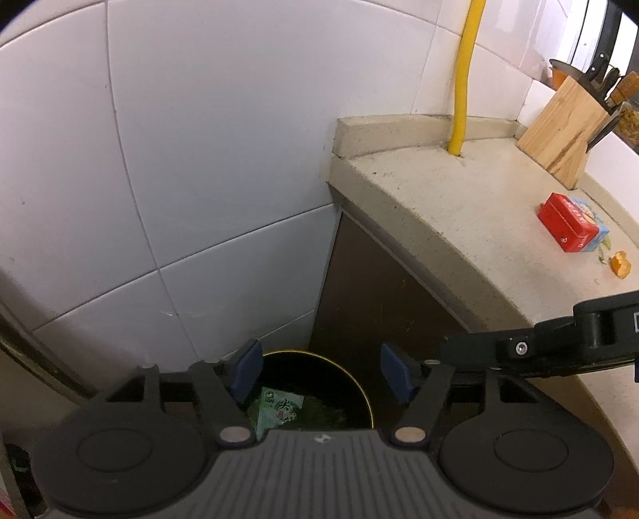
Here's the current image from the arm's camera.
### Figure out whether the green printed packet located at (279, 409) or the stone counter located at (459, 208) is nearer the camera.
The stone counter

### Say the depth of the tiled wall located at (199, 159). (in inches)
8.5 in

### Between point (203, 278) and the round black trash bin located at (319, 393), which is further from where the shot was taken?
The round black trash bin located at (319, 393)

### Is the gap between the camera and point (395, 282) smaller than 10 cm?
No

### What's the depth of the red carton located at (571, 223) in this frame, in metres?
0.261 m

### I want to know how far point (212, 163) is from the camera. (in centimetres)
22.6 cm

